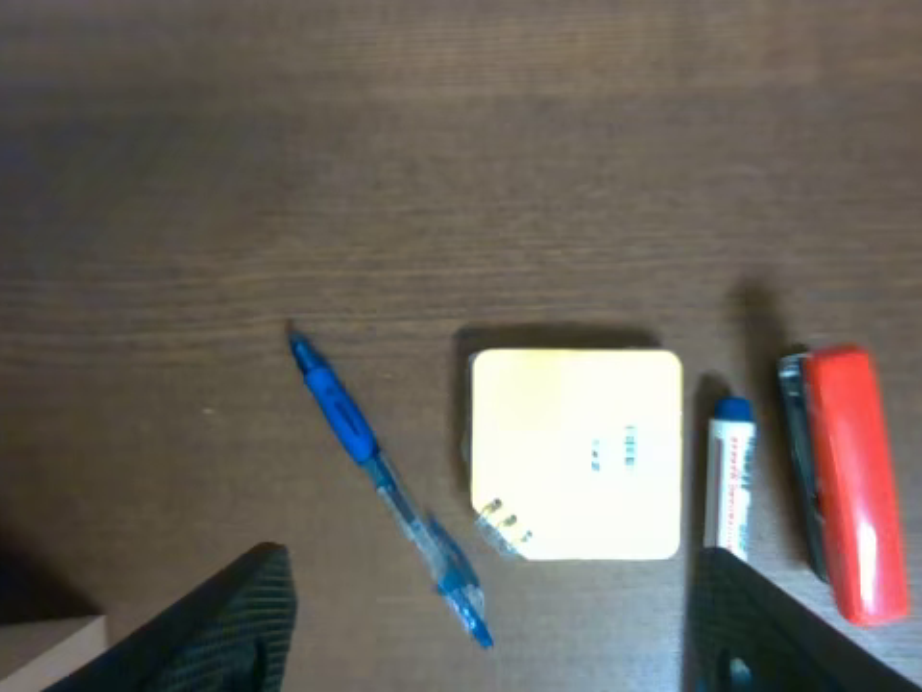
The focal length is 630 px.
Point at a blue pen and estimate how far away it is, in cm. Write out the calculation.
Pixel: (388, 483)
Edge pixels: (290, 328), (491, 633)
Size in the image = sqrt((491 - 290)^2 + (633 - 328)^2) = 365 px
Real size ≈ 14.8 cm
Depth = focal length * real size / size in the image = 630 * 14.8 / 365 = 25.5 cm
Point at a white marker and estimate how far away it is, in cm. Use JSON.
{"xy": [728, 473], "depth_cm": 23.8}
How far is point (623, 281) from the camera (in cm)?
25.5
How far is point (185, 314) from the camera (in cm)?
25.4
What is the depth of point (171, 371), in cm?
25.3
